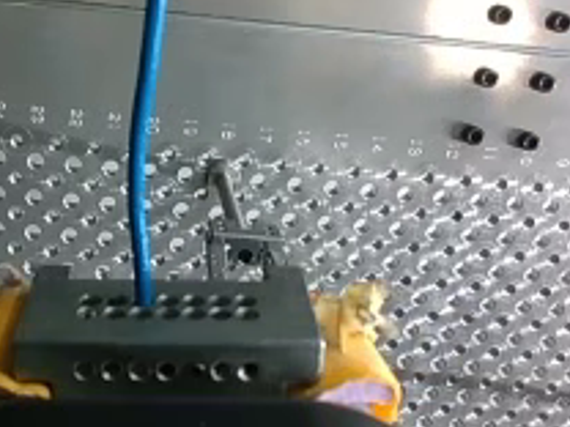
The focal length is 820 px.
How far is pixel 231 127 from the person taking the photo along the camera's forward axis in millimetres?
435

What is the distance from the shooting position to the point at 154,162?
1.426 ft

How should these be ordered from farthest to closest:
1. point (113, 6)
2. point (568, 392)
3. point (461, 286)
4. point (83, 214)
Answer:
point (568, 392) → point (461, 286) → point (83, 214) → point (113, 6)

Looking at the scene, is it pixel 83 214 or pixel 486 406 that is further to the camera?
pixel 486 406

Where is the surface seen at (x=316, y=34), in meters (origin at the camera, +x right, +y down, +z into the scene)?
(0.015, -0.090, 0.427)

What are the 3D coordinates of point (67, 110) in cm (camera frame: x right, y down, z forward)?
(-11.2, -5.4, 41.8)

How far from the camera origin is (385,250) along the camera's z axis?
1.542 feet

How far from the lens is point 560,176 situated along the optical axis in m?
0.47

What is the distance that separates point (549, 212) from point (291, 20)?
18.0cm

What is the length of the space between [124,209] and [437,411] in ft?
0.75

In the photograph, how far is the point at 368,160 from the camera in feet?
1.48

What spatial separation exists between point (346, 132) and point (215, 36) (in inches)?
3.38

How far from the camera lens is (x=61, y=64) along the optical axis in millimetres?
410

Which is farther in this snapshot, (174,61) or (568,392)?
(568,392)

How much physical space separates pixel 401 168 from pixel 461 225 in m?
0.05

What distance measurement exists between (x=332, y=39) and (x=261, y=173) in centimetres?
7.7

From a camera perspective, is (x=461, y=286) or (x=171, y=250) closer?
(x=171, y=250)

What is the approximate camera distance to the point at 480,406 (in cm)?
51.2

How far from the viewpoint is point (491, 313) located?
1.618 ft

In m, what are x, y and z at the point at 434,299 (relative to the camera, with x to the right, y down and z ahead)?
(0.084, 0.050, 0.485)

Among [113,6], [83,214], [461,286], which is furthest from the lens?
[461,286]

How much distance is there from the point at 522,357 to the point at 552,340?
19mm

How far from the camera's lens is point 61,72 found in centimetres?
41.2
